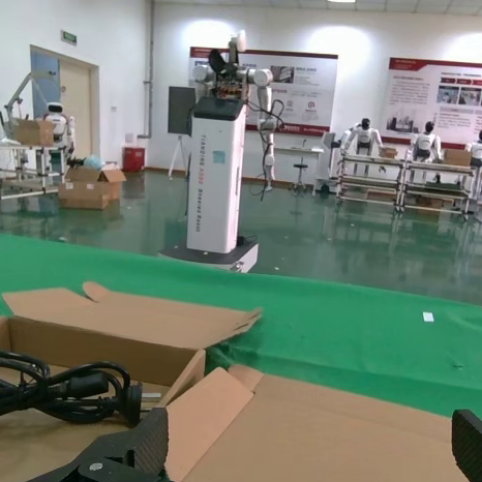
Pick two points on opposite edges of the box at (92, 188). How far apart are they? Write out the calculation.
Real size ~ 71.8 cm
Edges: (59, 187), (120, 189)
Size in pixels = sqrt((120 - 59)**2 + (189 - 187)**2) = 61 px
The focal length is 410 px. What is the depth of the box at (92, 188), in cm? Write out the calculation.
Depth = focal length * real size / size in pixels = 410 * 71.8 / 61 = 482.6 cm
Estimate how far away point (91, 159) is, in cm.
509.8
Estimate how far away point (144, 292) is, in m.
0.72
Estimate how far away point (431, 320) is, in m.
0.69
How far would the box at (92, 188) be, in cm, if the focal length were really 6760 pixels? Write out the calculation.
Depth = focal length * real size / size in pixels = 6760 * 71.8 / 61 = 7956.9 cm
